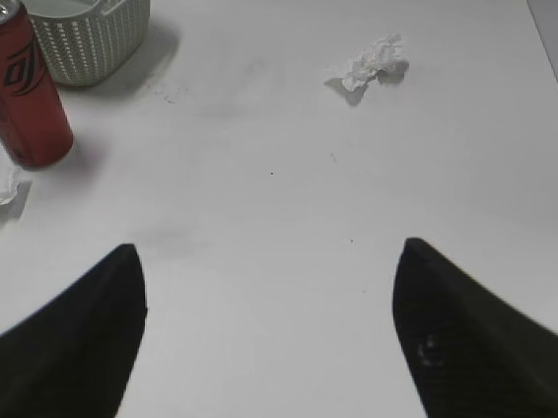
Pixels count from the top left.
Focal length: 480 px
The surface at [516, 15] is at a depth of 611 mm.
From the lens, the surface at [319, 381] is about 342 mm away.
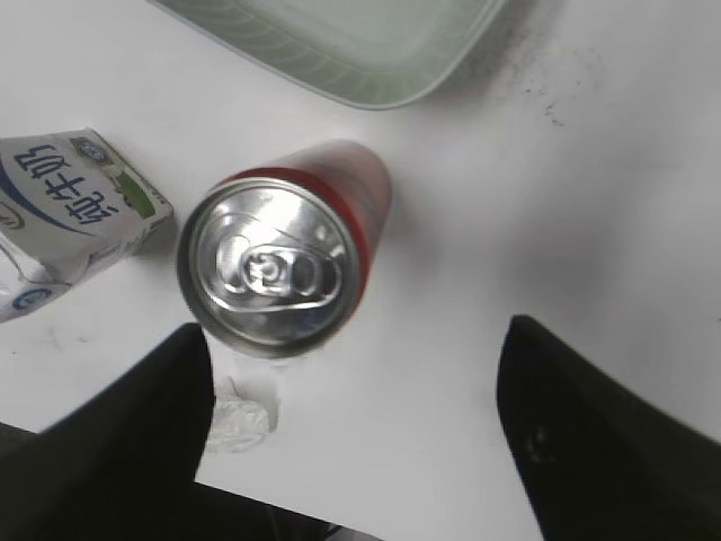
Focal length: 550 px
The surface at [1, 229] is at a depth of 214 mm.
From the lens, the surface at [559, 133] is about 276 mm away.
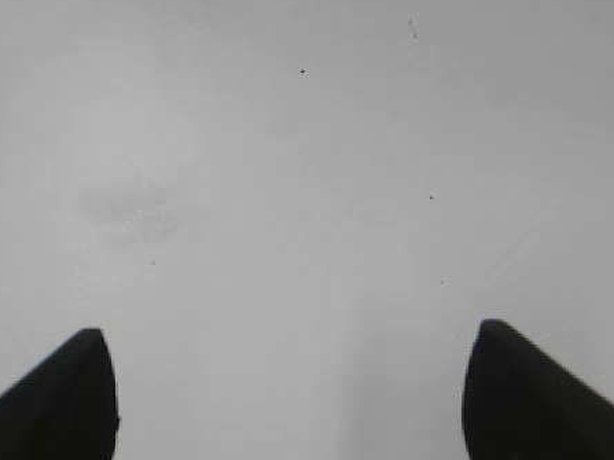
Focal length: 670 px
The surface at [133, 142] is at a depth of 356 mm.
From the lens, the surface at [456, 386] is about 353 mm away.
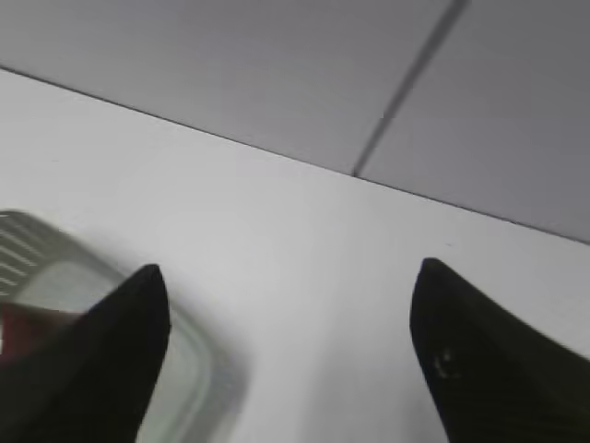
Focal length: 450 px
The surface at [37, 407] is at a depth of 63 mm.
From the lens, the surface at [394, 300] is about 395 mm away.
